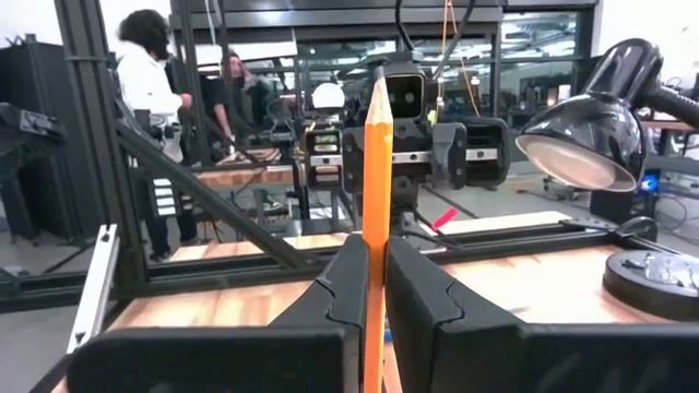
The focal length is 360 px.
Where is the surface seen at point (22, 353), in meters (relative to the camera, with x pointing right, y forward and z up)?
(-0.342, 0.371, -0.168)

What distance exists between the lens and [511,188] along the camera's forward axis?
4.04 metres

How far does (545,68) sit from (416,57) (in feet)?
17.71

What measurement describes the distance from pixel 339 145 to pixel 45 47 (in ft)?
11.27

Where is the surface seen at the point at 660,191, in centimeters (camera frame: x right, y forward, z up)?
(246.6, 277.5, 1.5)

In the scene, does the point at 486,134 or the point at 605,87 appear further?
the point at 605,87

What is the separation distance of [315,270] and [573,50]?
18.794 ft

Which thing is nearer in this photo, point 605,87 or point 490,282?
point 605,87

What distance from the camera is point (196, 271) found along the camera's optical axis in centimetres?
51.9

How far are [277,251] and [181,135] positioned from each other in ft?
4.63

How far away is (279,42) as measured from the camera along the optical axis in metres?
4.28

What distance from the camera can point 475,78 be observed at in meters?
4.97

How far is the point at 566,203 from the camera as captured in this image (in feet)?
11.08

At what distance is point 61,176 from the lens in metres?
3.13

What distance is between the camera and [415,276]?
0.08 meters

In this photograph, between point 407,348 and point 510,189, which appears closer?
point 407,348

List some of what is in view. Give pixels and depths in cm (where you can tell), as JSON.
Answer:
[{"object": "sharpened point", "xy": [377, 93]}, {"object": "table", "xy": [251, 301], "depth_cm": 45.0}]

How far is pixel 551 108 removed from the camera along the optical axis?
0.39m
